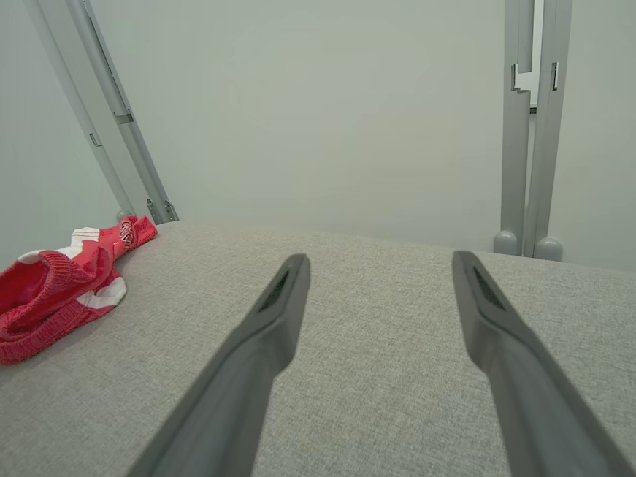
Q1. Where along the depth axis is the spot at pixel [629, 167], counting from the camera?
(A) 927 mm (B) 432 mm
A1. (B)

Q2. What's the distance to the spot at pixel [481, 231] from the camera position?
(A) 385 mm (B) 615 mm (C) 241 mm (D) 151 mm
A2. (B)

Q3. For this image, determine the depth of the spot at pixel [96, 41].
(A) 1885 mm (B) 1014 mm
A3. (B)

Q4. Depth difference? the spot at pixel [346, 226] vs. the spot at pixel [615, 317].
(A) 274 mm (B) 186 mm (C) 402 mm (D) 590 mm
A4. (D)

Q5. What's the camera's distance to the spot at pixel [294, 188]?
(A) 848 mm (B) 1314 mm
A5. (A)

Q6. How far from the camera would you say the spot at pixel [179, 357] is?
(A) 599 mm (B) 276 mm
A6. (B)

